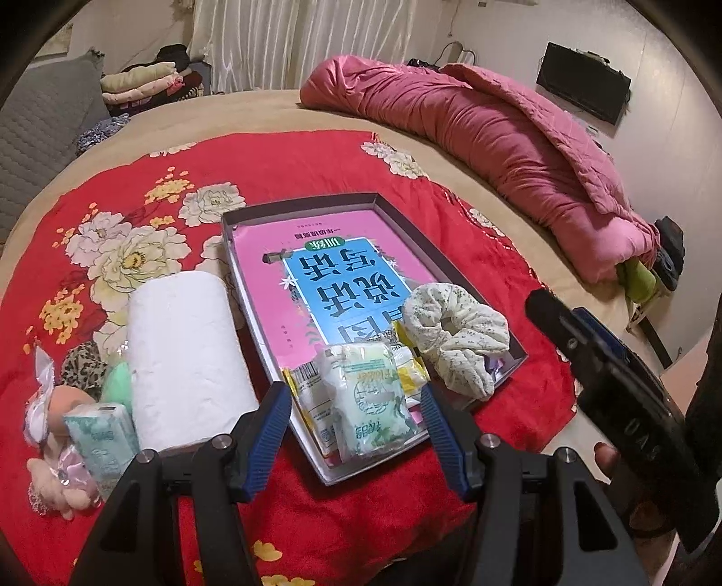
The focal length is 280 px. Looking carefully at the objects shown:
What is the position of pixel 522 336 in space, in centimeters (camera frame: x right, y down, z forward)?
(19.8, 2.6, 29.1)

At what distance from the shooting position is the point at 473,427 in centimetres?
8.4

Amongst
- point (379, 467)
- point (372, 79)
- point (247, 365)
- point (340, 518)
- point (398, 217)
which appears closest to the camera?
point (340, 518)

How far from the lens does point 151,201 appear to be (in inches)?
13.54

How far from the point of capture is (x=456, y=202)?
46.8 cm

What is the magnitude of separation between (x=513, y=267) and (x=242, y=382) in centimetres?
41.2

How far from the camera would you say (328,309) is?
0.264 meters

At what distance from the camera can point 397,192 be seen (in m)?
0.456

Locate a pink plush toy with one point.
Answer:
(58, 469)

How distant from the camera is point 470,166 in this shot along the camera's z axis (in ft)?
2.198

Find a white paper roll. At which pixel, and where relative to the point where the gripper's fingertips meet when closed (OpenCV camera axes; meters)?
[185, 361], offset (-0.100, -0.008, 0.007)

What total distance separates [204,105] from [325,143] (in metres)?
0.897

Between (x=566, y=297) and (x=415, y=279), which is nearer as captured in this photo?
(x=415, y=279)

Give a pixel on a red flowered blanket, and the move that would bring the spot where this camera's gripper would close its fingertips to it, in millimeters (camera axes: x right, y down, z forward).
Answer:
(293, 171), offset (-118, -298, 318)

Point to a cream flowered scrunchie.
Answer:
(451, 333)

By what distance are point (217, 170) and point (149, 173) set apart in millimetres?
168

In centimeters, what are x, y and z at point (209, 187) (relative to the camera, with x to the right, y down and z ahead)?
(-24.8, -21.2, 37.8)

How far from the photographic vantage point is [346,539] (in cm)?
14.7

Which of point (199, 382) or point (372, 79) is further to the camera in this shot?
point (372, 79)

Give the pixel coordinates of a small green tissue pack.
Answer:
[99, 432]

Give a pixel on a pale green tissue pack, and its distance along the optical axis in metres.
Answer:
(370, 401), 0.168 metres

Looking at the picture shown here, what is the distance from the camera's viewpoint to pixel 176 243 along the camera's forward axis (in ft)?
0.966

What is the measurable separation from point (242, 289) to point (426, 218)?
11.77 inches
